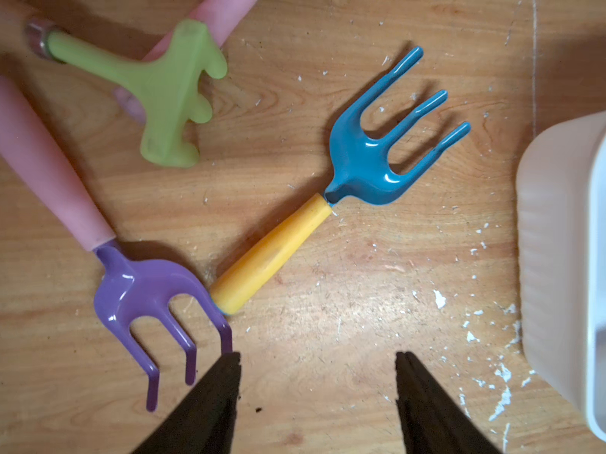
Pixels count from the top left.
Tell me if the counter near (340, 314) is beyond 50 centimeters from the camera. Write 1 for yes and 0 for no. 0
Range to the surface at (556, 45) in cm? No need to be exact. Just the number. 19
Is the separation between the surface at (139, 397) and the camera under 30 centimeters? Write 1 for yes and 0 for no. 1
